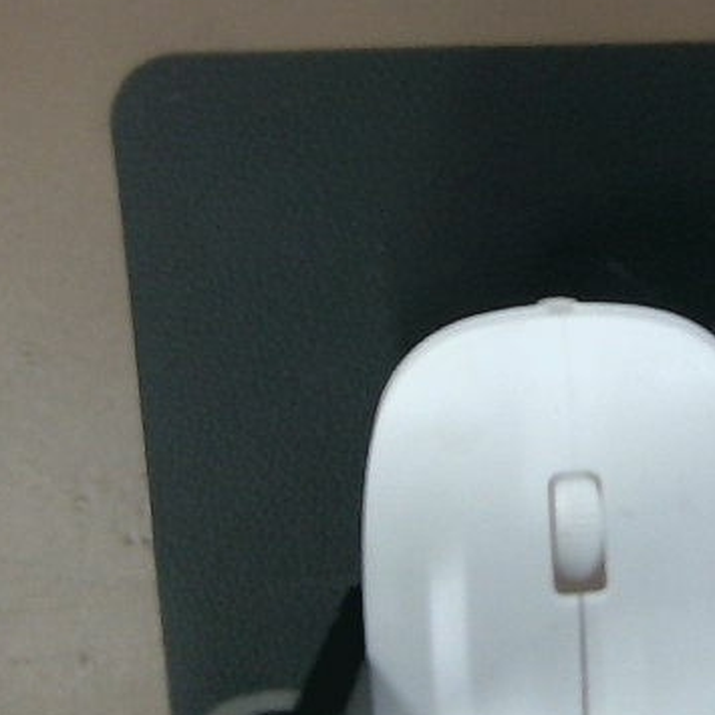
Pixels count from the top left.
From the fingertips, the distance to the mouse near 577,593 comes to 2.9 cm.
